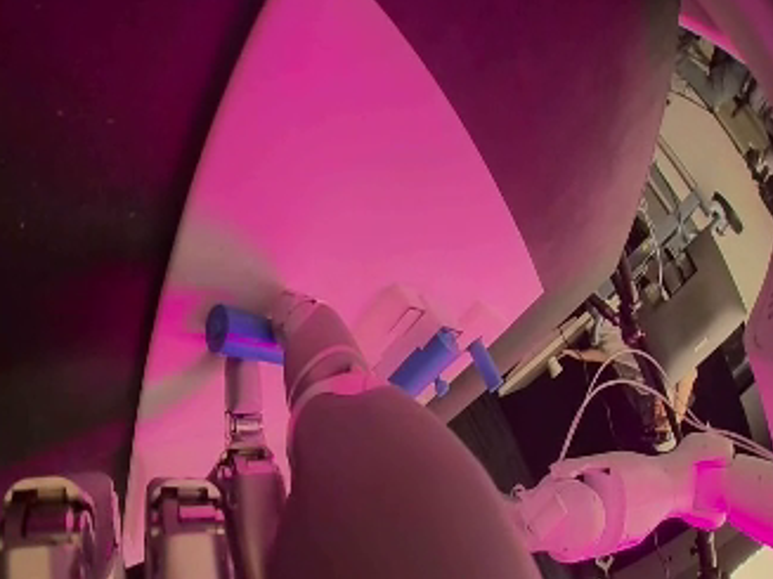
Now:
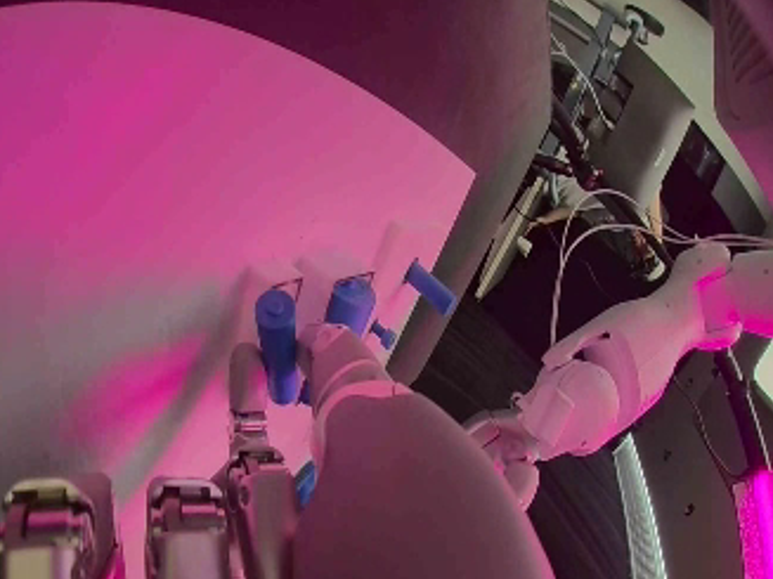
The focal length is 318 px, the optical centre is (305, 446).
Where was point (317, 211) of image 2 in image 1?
[446, 269]
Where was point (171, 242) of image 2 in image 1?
[374, 238]
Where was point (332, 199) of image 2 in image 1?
[457, 266]
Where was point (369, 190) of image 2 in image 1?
[478, 271]
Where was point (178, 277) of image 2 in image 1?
[364, 263]
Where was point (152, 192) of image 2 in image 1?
[385, 201]
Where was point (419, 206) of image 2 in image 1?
[499, 298]
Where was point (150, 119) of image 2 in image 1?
[410, 158]
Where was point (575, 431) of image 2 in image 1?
[561, 535]
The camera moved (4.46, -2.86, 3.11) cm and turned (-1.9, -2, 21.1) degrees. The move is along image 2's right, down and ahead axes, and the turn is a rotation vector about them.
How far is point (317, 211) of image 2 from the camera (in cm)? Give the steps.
Same point in image 1: (446, 269)
Lens distortion: too large to triangulate
Depth ~ 12.2 cm
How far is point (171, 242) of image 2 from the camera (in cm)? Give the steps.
Same point in image 1: (374, 238)
Lens distortion: too large to triangulate
Depth ~ 8.2 cm
